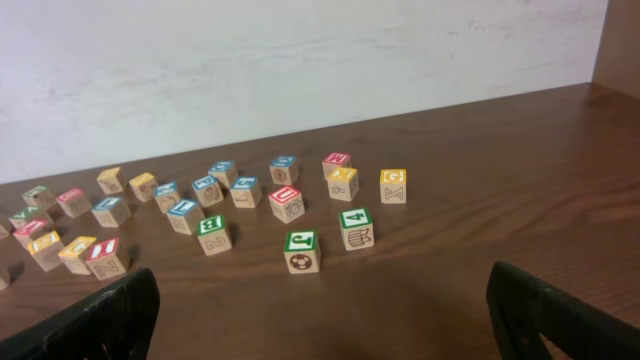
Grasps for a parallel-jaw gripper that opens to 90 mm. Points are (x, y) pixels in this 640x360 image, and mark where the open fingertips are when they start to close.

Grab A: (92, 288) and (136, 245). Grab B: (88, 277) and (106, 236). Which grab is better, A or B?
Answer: A

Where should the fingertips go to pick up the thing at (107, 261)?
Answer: [[97, 291], [126, 242]]

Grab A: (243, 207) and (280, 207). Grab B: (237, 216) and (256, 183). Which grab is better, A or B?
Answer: B

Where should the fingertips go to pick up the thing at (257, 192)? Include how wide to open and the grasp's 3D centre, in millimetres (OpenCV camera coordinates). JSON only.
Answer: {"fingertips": [[226, 198], [273, 197]], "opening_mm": 68, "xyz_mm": [-91, 27, 438]}

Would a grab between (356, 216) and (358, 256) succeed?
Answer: Yes

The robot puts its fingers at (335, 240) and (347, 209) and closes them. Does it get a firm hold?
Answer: No

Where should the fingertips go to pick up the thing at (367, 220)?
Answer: [[332, 239], [381, 230]]

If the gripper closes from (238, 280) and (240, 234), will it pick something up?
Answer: No

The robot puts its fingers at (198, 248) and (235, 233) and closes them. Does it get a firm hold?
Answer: Yes

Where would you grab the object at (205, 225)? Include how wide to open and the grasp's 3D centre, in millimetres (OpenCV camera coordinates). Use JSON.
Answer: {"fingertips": [[195, 247], [240, 233]], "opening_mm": 53, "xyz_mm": [-113, 72, 372]}

